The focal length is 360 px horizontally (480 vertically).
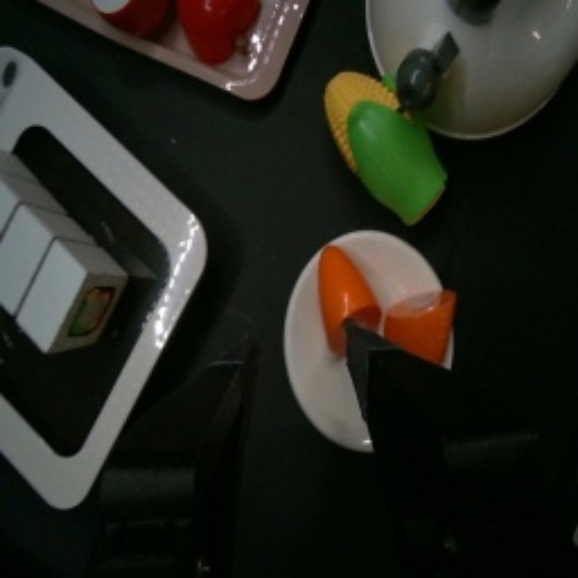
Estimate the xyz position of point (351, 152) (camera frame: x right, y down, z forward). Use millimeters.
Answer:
(35, -60, 202)

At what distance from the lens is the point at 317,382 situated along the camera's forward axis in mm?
221

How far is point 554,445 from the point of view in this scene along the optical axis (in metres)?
0.214

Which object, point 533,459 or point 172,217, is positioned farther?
point 172,217

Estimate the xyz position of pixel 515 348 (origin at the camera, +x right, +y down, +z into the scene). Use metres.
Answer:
(0.139, 0.027, 0.217)

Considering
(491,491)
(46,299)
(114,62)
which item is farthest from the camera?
(114,62)

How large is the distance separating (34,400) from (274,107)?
21.9 cm

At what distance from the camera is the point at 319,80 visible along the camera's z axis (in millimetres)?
231

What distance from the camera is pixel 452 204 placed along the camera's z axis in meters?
0.221

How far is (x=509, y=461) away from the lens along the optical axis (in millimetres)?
71

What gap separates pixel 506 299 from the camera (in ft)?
0.714

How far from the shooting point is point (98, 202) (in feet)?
0.747

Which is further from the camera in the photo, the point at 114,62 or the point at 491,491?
the point at 114,62

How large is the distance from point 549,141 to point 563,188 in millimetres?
24

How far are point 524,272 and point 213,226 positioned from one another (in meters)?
0.199

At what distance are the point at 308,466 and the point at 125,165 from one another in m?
0.182

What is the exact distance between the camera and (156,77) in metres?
0.243

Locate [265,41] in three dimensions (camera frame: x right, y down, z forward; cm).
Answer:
(-1.6, -12.2, 22.8)

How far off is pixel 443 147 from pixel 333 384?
0.132 metres

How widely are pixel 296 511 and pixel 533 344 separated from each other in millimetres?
169

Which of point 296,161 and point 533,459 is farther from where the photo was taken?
point 296,161

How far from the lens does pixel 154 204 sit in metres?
0.211

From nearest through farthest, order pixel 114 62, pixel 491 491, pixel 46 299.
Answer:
pixel 491 491 < pixel 46 299 < pixel 114 62
